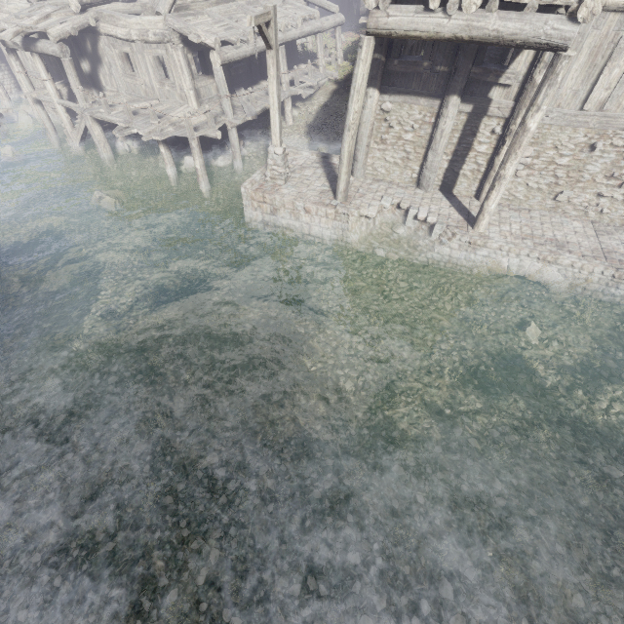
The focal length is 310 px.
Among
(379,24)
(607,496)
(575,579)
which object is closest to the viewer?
(575,579)

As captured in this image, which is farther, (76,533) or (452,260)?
(452,260)

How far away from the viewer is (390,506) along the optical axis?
6.06 m

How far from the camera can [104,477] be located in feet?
20.9

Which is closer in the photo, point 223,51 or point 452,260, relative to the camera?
point 452,260

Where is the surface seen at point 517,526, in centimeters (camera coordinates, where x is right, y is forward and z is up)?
(383, 582, -401)

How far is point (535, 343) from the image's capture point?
8.64m

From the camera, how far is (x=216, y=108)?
14.6 metres

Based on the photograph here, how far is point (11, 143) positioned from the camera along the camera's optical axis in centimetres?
1886

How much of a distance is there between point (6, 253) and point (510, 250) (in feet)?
58.1

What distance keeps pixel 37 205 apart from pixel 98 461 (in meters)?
13.5

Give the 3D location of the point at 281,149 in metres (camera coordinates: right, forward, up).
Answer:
(-1.08, 10.96, 5.70)

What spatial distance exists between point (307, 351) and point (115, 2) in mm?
21109

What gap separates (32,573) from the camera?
5.30m

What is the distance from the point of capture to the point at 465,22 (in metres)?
7.01

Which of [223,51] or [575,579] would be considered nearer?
[575,579]

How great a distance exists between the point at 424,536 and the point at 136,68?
20.7m

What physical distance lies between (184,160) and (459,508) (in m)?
17.6

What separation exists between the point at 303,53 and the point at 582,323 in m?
22.6

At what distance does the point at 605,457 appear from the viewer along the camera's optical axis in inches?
263

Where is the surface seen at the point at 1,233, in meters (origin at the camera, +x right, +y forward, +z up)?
(-12.54, 12.60, 3.17)

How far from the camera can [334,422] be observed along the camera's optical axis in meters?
7.21

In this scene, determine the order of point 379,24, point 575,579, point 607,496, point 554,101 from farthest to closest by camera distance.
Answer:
1. point 554,101
2. point 379,24
3. point 607,496
4. point 575,579
